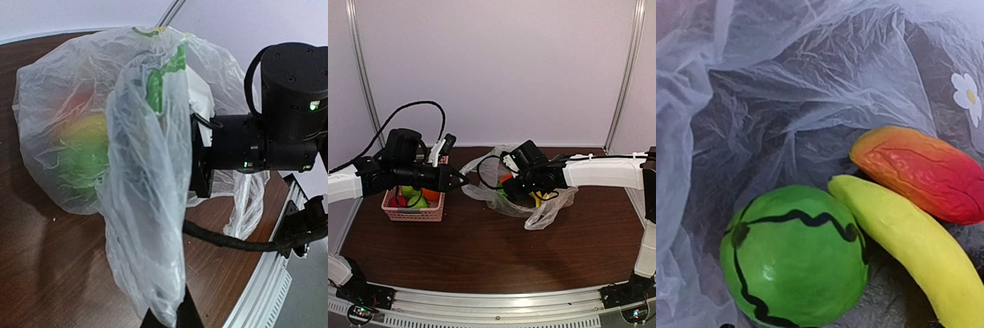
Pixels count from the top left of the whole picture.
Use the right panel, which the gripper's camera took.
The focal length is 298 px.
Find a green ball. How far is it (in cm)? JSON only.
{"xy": [796, 268], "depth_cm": 12.4}
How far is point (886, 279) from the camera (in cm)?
20.1
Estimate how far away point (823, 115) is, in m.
0.237
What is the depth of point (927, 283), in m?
0.151
